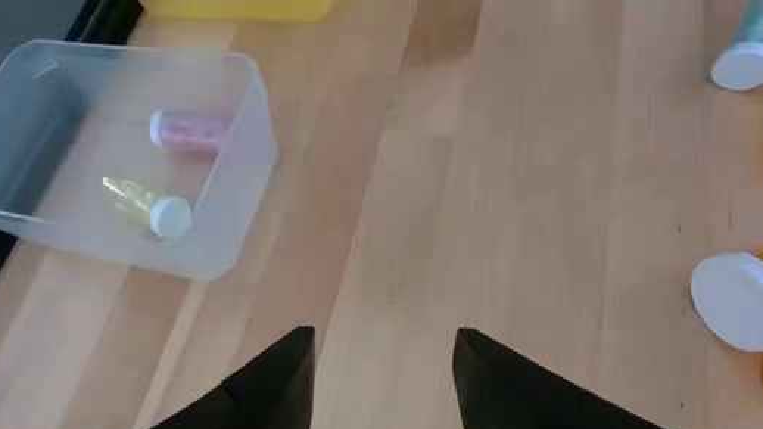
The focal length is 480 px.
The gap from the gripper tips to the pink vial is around 27.3 cm.
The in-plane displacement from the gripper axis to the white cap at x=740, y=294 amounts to 16.5 cm right and 2.6 cm down.
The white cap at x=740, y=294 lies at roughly 20.9 cm from the camera.
